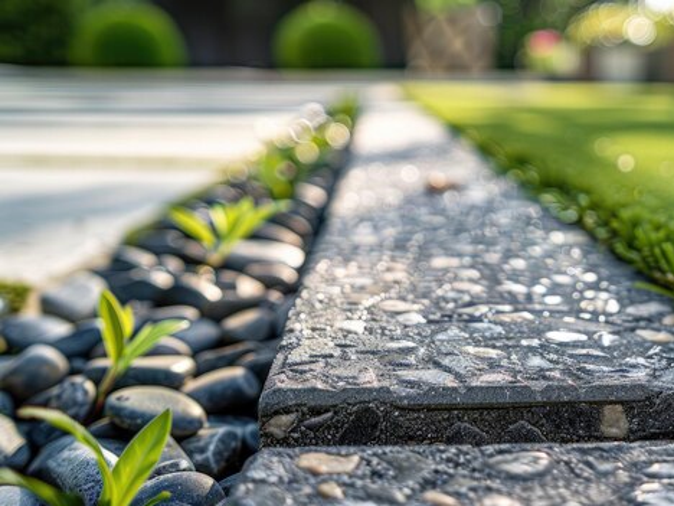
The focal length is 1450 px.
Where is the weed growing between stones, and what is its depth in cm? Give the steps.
Location: (126, 339)
Opposite edges: (95, 411), (133, 313)
Size in pixels = sqrt((133 - 95)^2 + (411 - 313)^2) = 105 px
True size ≈ 4.5 cm
Distance = focal length * true size / size in pixels = 1450 * 4.5 / 105 = 62.1 cm
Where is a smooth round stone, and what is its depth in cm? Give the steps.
Location: (147, 371)
Opposite edges: (85, 372), (193, 369)
Size in pixels = sqrt((193 - 85)^2 + (372 - 369)^2) = 108 px
True size ≈ 4.9 cm
Distance = focal length * true size / size in pixels = 1450 * 4.9 / 108 = 65.8 cm
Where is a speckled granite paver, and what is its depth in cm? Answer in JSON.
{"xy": [490, 320], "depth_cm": 59.9}
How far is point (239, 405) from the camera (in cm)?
64.3
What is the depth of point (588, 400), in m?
0.518
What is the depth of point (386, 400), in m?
0.515
